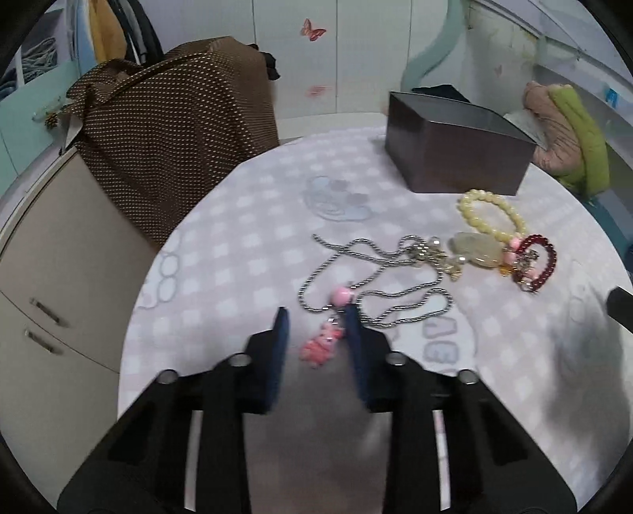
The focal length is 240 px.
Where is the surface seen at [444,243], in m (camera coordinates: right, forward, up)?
(0.092, 0.160, 0.008)

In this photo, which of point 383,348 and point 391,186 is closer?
point 383,348

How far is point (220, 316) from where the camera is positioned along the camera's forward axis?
132 millimetres

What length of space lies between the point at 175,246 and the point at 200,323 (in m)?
0.076

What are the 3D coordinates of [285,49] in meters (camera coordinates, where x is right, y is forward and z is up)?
(-0.157, 0.866, 1.004)

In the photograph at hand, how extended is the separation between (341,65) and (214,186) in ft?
3.235

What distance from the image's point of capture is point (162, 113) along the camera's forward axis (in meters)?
0.406

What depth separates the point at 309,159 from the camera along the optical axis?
23.7 centimetres

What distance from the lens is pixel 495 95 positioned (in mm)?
1043

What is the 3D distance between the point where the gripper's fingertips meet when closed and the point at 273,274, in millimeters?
40

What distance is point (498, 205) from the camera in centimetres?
18.5

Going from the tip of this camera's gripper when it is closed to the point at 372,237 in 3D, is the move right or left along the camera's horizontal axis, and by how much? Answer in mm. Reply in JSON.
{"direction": "right", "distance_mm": 38}

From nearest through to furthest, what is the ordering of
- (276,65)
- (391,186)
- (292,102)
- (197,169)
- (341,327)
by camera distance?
(341,327) → (391,186) → (197,169) → (276,65) → (292,102)

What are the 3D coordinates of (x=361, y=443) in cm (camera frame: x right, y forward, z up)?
(2.1, 8.7, -8.8)

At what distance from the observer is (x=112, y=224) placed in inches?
21.57

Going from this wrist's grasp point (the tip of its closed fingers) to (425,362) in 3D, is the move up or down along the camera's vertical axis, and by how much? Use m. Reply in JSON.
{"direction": "down", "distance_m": 0.022}

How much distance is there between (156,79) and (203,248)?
501mm

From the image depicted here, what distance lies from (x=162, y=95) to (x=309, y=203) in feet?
1.636

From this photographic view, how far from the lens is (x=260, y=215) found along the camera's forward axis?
18.6 centimetres

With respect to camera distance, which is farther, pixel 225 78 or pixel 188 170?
pixel 188 170

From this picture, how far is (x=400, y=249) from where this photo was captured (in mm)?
158

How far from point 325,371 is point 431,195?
17.1cm

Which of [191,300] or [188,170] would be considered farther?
[188,170]

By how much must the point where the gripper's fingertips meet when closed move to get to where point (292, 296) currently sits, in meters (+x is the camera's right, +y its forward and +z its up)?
(-0.014, 0.009, 0.010)

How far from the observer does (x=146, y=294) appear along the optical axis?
0.142 meters

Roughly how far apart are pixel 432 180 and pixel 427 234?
5.6cm

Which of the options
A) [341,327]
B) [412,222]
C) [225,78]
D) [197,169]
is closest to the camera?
[341,327]
